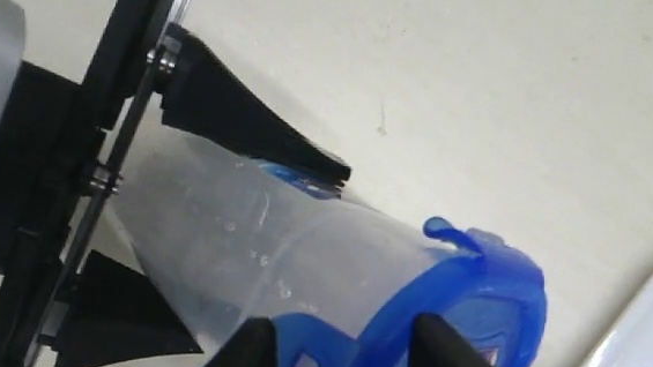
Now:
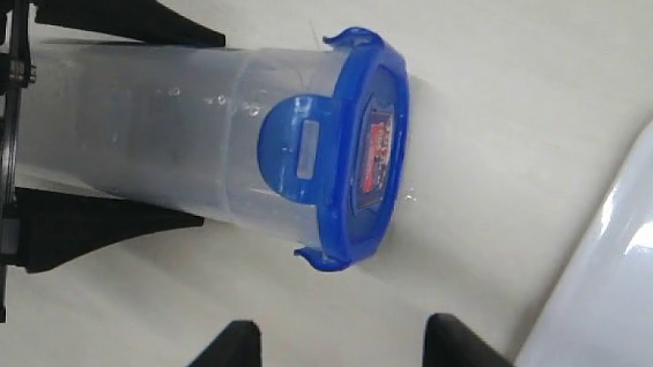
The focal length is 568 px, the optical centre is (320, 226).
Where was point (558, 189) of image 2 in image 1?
[609, 288]
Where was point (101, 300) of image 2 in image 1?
hidden
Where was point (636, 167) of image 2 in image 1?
out of view
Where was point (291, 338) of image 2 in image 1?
out of view
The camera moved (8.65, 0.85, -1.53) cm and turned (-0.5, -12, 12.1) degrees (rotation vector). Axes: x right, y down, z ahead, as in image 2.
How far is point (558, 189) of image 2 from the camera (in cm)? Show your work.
Same point in image 1: (609, 288)
Lens distortion: small
With the camera's turn undone = (609, 288) rotated by (0.5, 12, -12.1) degrees = (786, 207)
Disparity in x = 786 − 558 = 228 px
Pixels from centre = 786 − 320 = 466 px
Depth = (focal length × move right − pixels from centre × move ahead) ÷ disparity = (568 × 8.65 − 466 × (-1.53)) ÷ 228 = (4913.2 − (-712.98)) ÷ 228 = 5626.18 ÷ 228 = 24.7 cm
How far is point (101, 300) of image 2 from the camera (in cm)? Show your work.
Same point in image 1: hidden, so can't triangulate
Estimated depth ≈ 31.0 cm
